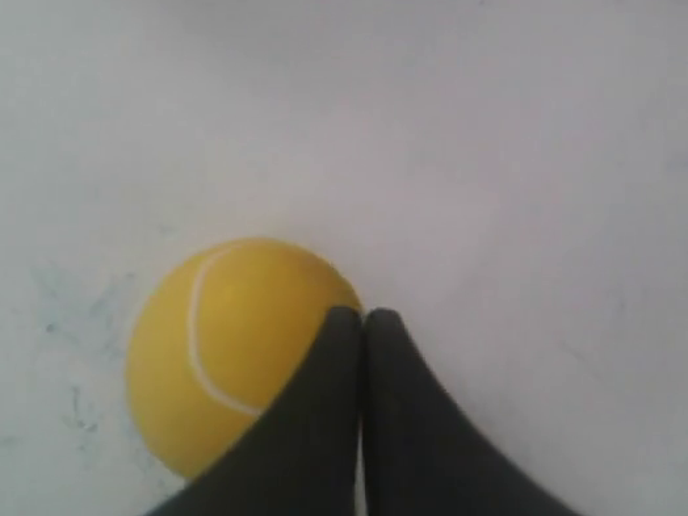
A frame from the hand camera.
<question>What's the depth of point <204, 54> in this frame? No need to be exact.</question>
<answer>20 centimetres</answer>
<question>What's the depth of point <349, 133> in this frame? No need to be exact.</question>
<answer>21 centimetres</answer>
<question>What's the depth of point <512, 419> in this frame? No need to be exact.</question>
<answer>21 centimetres</answer>
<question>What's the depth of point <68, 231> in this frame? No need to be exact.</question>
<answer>20 centimetres</answer>
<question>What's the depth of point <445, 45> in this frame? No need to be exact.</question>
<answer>21 centimetres</answer>
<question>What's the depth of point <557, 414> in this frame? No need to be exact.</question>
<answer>21 centimetres</answer>
